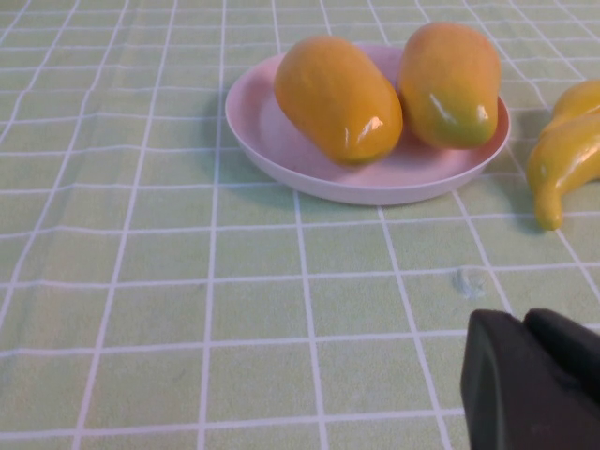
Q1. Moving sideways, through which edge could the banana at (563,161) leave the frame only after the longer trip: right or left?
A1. left

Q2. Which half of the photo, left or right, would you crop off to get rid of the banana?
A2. right

